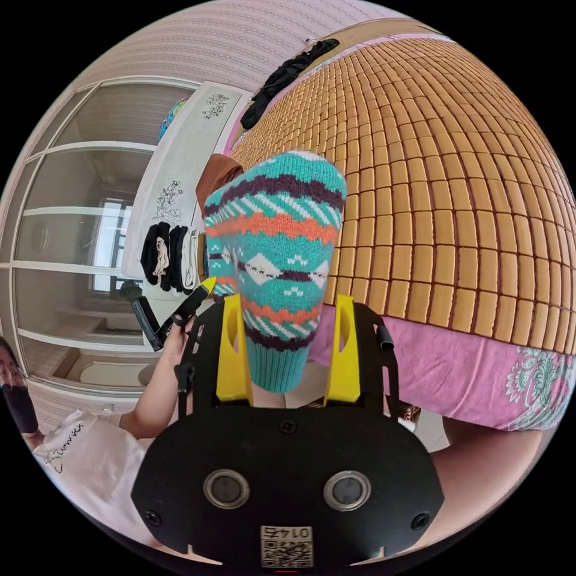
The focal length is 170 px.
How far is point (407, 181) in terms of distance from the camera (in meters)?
0.169

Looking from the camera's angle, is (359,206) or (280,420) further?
(359,206)

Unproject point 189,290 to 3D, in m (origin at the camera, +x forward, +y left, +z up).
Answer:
(0.797, 0.527, 0.017)

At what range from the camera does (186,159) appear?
0.908 m

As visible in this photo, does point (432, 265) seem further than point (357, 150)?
No

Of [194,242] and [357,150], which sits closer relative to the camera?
[357,150]

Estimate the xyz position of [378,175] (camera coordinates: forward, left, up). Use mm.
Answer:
(202, -137, 182)

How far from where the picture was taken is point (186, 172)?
0.937m

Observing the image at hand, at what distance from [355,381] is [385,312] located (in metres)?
0.169

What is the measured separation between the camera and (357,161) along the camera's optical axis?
225 mm

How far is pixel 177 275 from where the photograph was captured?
764 mm

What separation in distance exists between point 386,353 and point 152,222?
4.616ft

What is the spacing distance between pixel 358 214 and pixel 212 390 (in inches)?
10.93

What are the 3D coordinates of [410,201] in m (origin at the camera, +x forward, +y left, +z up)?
(0.170, -0.161, 0.121)

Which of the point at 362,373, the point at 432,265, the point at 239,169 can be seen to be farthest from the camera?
the point at 239,169

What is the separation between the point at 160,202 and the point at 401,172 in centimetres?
138.7

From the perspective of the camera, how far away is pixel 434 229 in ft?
0.493

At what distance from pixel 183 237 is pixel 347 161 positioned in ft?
2.656

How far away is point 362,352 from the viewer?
75mm

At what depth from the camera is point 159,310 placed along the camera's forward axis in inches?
45.11

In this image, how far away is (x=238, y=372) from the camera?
67mm

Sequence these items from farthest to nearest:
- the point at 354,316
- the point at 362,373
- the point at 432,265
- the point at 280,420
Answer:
the point at 432,265 → the point at 354,316 → the point at 362,373 → the point at 280,420

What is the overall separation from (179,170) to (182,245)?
2.479 ft
